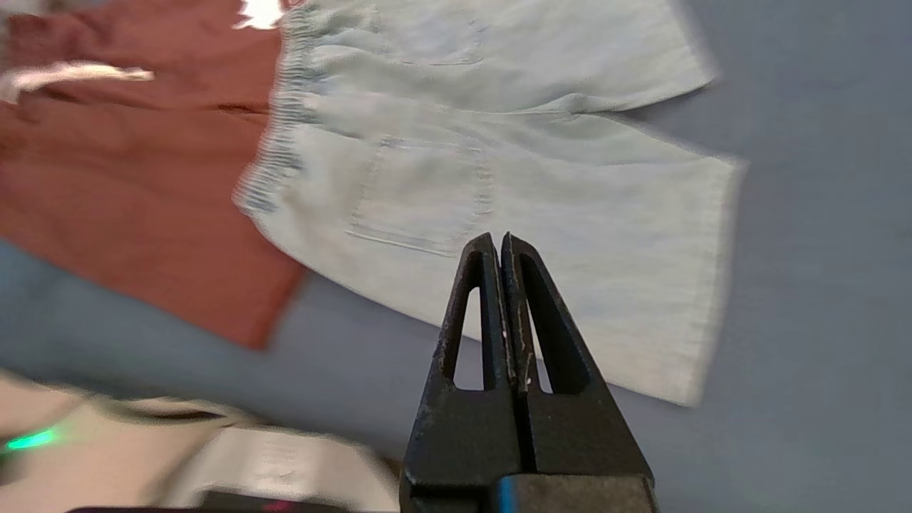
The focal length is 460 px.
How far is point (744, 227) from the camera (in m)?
0.49
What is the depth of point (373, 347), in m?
0.49
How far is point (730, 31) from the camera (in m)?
0.57
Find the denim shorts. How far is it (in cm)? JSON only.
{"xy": [499, 164], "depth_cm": 52.4}
